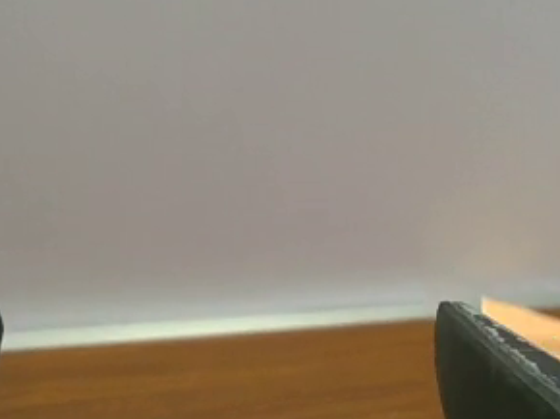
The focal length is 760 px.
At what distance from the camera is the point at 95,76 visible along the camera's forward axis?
0.585 metres

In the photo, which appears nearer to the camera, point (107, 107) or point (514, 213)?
point (107, 107)

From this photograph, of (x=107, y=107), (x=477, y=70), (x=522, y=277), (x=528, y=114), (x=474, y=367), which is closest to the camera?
(x=474, y=367)

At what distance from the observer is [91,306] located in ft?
2.551

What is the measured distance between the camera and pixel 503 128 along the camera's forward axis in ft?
2.485

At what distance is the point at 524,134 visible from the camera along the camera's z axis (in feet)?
2.532

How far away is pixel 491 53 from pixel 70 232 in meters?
0.419

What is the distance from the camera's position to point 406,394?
2.679 feet

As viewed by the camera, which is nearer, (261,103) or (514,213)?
(261,103)

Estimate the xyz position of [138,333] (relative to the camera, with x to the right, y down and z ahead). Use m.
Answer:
(-0.150, 0.130, 0.795)

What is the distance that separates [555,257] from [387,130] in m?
0.371

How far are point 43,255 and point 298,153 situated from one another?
0.260 metres

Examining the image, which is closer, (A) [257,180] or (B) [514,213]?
(A) [257,180]

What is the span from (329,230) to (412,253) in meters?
0.124

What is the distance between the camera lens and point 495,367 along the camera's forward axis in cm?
11.4

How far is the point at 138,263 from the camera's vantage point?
0.750m

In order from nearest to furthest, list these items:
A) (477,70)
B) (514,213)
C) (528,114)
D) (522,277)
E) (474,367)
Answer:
(474,367)
(477,70)
(528,114)
(514,213)
(522,277)

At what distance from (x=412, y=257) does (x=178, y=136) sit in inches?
13.67

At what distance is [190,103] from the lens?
2.063ft

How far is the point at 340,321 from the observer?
2.862 ft

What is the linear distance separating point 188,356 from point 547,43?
468mm

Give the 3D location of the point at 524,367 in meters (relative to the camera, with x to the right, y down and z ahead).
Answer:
(0.034, 0.022, 0.107)

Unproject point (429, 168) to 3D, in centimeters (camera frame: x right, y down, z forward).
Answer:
(15.2, -4.2, 77.1)
